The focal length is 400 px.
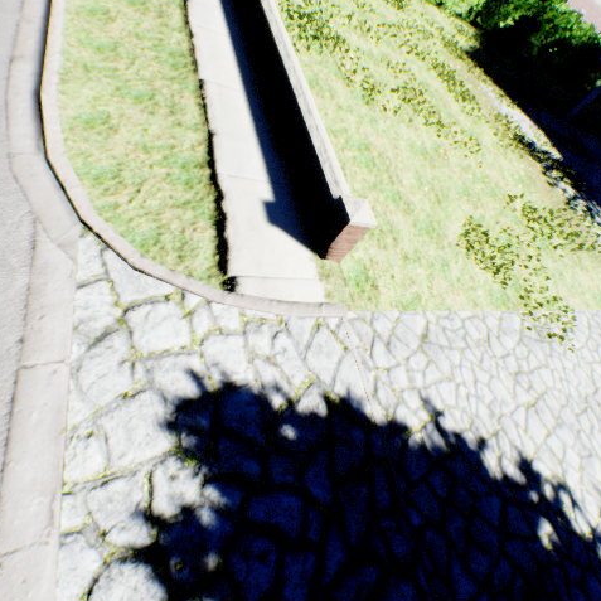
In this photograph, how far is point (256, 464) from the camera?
3954 millimetres

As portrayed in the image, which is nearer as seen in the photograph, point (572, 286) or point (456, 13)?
point (572, 286)

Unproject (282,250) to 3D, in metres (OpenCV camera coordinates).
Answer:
(-0.23, -0.70, 5.46)

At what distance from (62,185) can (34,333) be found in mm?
1776

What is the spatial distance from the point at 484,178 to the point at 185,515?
1010cm

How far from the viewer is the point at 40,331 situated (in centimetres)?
373

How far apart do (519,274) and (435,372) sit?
4091mm

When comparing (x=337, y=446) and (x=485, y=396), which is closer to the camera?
(x=337, y=446)

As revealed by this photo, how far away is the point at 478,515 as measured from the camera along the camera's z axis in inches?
191

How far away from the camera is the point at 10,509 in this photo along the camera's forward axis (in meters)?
3.09

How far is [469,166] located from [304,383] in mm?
8248

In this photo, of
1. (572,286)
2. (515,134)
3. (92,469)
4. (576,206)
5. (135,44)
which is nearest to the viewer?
(92,469)

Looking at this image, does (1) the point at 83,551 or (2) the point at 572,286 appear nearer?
(1) the point at 83,551

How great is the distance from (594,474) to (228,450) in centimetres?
573

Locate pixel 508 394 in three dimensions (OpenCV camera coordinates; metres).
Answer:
(3.20, 1.43, 6.20)

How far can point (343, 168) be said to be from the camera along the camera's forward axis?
7.35 m

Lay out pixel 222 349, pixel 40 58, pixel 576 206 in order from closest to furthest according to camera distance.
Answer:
1. pixel 222 349
2. pixel 40 58
3. pixel 576 206

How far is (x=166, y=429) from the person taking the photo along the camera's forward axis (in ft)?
12.4

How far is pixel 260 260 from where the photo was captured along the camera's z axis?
17.0 ft

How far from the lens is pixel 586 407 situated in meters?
6.96

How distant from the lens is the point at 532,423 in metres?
6.11

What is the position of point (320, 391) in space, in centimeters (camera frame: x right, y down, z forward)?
(24, 102, 470)

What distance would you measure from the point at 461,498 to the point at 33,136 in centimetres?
658
